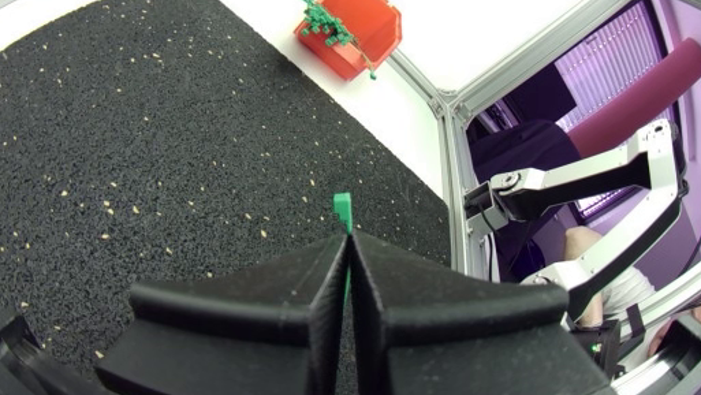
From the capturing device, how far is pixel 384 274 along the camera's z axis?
0.062 meters

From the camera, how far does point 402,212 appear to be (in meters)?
0.426

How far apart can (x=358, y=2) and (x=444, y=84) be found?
0.344 m

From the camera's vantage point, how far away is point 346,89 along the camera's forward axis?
19.73 inches

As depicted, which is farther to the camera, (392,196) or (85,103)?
(392,196)

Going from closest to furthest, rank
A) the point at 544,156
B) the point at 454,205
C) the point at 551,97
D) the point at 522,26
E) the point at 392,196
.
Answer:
the point at 392,196 < the point at 454,205 < the point at 522,26 < the point at 544,156 < the point at 551,97

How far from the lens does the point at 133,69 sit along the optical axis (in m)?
0.218

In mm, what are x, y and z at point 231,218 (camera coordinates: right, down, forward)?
(-98, 19, 243)

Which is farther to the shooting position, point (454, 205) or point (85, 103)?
point (454, 205)

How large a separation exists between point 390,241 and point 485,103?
0.570m

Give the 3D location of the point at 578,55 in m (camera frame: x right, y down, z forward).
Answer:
(1.994, -1.144, 1.933)

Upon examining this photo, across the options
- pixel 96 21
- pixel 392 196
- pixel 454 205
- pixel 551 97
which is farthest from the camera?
pixel 551 97

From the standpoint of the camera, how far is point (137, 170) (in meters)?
0.196

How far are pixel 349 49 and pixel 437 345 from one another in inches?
18.45

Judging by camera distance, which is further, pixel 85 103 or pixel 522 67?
pixel 522 67

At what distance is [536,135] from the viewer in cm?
93.0

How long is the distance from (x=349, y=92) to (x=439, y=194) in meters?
0.249

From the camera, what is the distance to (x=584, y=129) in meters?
1.900

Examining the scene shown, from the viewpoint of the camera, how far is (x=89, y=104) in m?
0.176

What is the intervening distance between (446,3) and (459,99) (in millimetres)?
255

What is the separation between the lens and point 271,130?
0.318 metres

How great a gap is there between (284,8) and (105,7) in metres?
0.352

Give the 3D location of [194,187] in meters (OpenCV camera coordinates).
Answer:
(-0.125, -0.005, 0.228)
